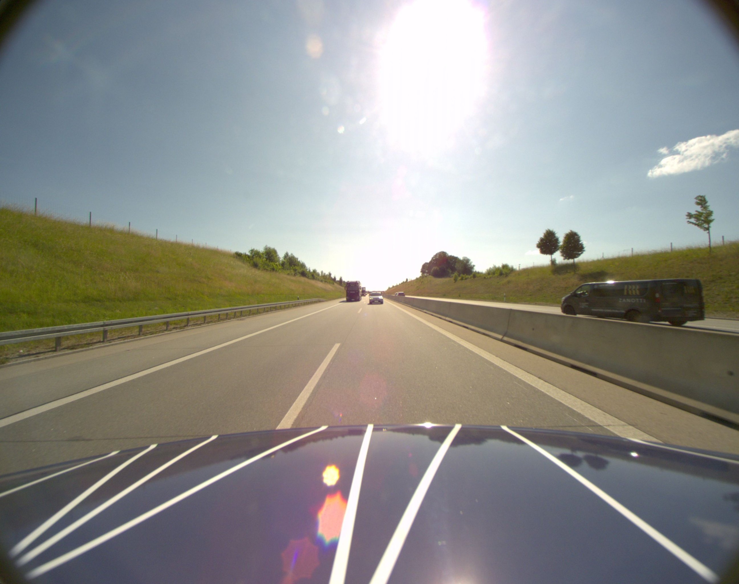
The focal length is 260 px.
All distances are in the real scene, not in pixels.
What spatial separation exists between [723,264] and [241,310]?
3340 cm

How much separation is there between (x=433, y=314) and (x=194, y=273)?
2227cm

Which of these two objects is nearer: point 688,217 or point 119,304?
point 119,304

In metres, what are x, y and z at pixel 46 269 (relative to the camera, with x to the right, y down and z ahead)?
(-15.31, -1.18, 12.25)

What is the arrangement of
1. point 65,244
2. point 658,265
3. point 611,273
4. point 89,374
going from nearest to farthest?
point 89,374, point 65,244, point 658,265, point 611,273

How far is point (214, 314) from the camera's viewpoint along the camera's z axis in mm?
14874

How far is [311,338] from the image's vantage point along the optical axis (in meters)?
9.84

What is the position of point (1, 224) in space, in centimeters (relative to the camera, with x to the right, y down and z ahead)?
(-1999, -380, 1406)

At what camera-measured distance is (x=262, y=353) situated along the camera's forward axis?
745 centimetres

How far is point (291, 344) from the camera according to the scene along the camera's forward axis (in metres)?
8.52

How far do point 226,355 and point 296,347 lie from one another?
6.29 feet

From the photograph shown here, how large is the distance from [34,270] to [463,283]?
73.9m

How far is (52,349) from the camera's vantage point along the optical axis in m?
7.89

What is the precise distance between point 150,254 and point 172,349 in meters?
18.3

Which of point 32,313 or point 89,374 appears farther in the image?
point 32,313

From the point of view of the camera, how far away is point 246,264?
43.8 m

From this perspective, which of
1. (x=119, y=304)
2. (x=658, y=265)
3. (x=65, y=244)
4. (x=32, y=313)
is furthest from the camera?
(x=658, y=265)

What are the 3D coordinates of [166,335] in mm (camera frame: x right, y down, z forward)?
(-8807, 1735, 11172)

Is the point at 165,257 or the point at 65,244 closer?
the point at 65,244

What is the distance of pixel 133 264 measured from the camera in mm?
18884

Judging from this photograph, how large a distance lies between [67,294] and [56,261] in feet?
14.1

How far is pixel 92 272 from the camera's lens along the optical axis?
14.5 meters

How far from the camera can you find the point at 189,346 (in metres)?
8.87
